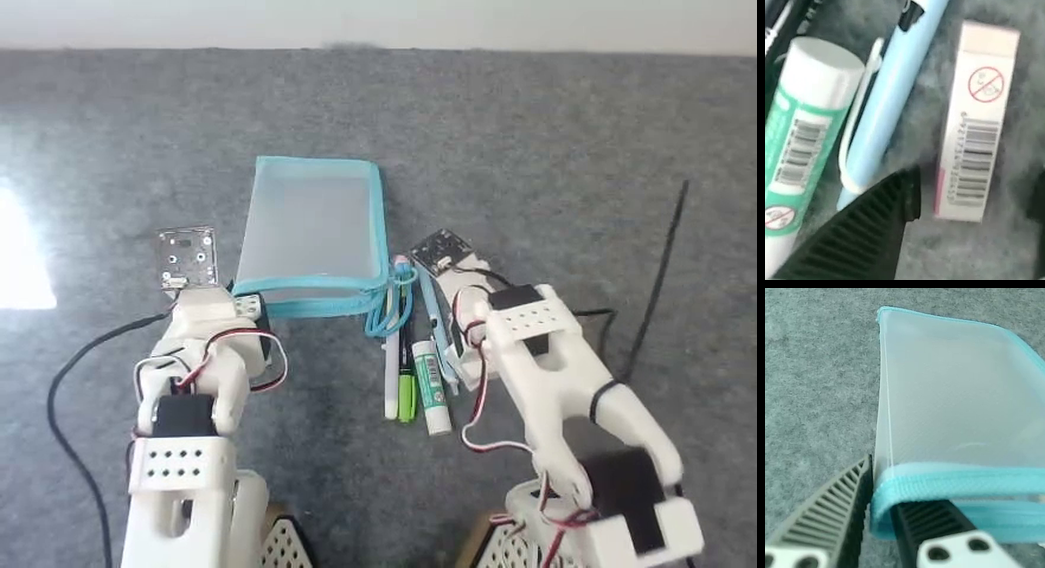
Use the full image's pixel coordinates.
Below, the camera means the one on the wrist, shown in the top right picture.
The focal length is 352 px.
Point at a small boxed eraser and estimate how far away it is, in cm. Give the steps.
Position in the image: (975, 140)
Edges: (956, 221), (991, 26)
Apparent span = √((991 − 956)² + (221 − 26)²) = 198 px
True span ≈ 6.4 cm
Distance = focal length × true span / apparent span = 352 × 6.4 / 198 = 11.4 cm
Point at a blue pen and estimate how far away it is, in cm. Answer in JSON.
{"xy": [916, 43], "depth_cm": 9.6}
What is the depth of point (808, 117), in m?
0.10
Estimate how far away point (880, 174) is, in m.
0.12
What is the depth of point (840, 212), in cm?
9.9
